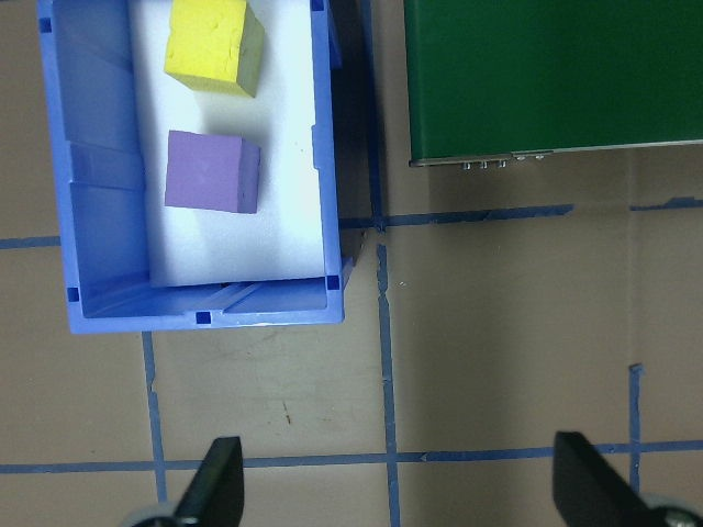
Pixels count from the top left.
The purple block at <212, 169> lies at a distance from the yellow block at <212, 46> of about 94 millimetres.
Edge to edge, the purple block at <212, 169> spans 79 millimetres.
